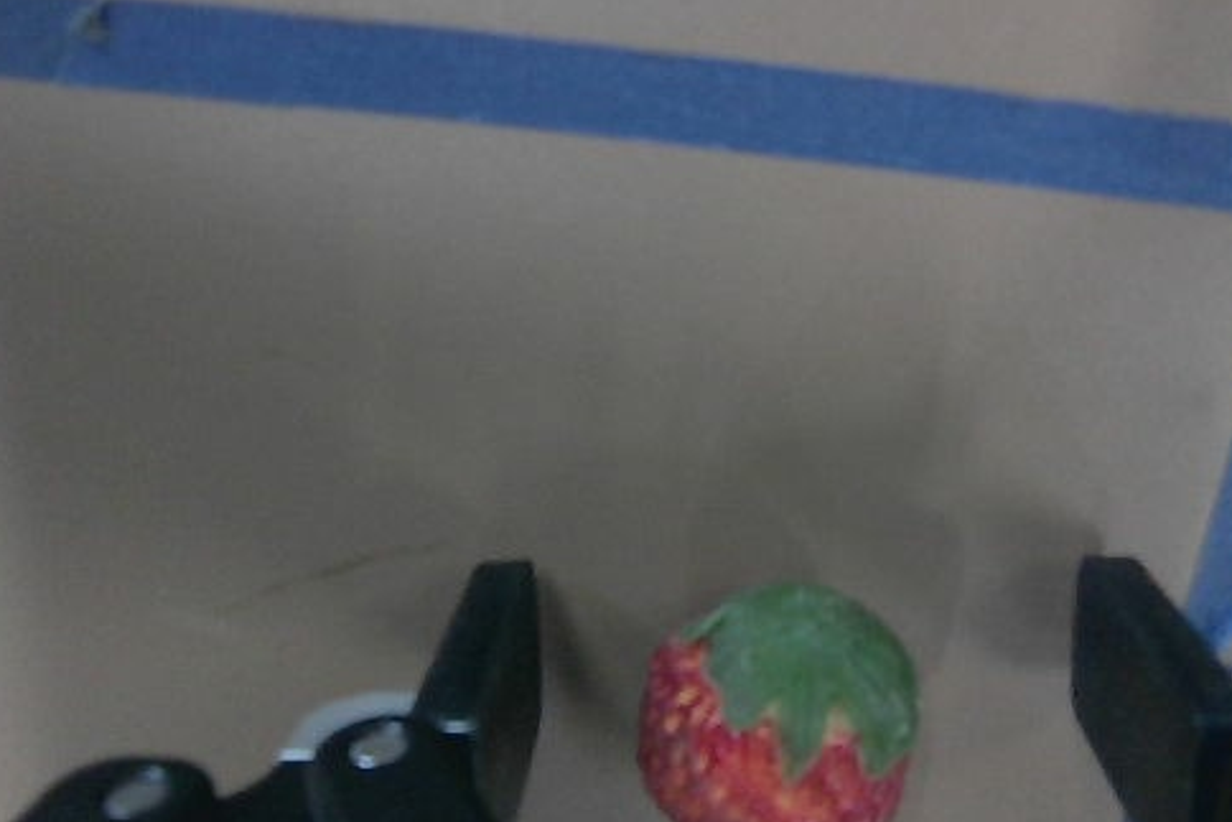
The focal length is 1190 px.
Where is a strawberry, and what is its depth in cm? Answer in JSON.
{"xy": [777, 729], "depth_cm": 12.3}
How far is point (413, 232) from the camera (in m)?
0.134
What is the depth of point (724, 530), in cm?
14.6
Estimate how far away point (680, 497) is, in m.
0.144
